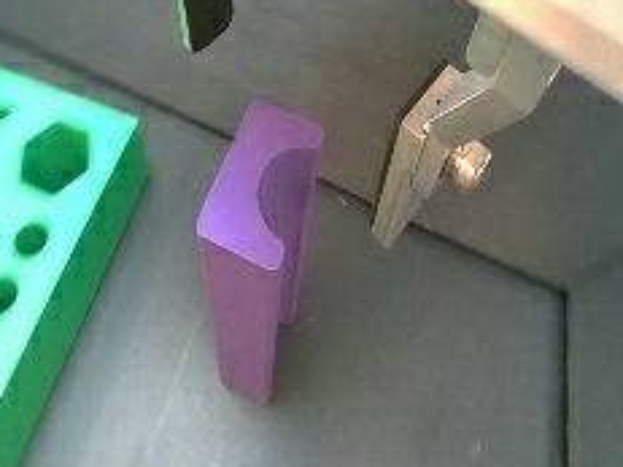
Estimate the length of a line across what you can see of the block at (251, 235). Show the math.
Physical size ≈ 14.6 cm
Opposite edges: (229, 384), (271, 106)
Size in the image = √((271 - 229)² + (384 - 106)²) = 281 px
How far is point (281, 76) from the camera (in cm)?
35.0
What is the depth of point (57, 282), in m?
0.261
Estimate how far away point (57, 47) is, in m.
0.408
